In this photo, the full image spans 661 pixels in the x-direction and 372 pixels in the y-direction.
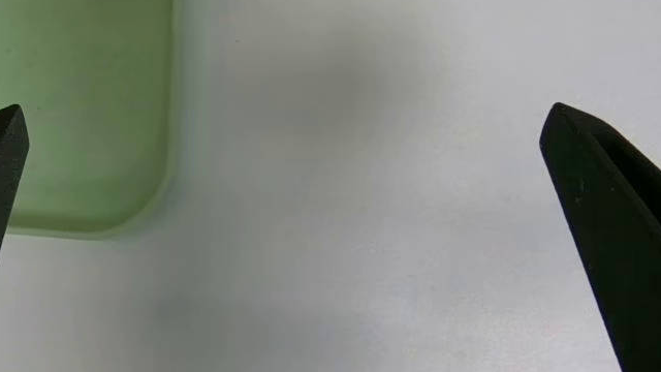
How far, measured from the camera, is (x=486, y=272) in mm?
254

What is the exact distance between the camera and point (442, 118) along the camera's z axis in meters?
0.251

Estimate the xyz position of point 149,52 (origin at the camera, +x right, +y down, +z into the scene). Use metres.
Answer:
(-0.071, -0.052, 0.251)

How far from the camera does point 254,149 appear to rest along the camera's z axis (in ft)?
0.832

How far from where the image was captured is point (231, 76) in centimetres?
25.2

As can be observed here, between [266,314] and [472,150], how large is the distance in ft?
0.319

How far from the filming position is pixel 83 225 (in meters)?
0.256

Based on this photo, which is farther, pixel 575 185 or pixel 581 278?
pixel 581 278

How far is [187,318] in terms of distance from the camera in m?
0.259

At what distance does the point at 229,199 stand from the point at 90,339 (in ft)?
0.265

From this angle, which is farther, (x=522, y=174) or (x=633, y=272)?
(x=522, y=174)

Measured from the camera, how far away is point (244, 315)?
0.258 meters

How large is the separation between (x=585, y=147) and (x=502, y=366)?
16.2 centimetres

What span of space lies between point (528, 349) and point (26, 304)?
0.634 ft

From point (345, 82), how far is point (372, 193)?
0.139 feet

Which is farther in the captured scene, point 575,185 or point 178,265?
point 178,265

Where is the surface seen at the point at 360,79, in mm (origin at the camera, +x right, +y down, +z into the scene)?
(10, -40, 251)

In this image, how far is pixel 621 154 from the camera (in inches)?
4.24

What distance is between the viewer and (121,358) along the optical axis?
0.261 metres

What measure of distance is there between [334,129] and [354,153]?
1.2 centimetres

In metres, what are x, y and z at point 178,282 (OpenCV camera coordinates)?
(-0.060, 0.038, 0.258)
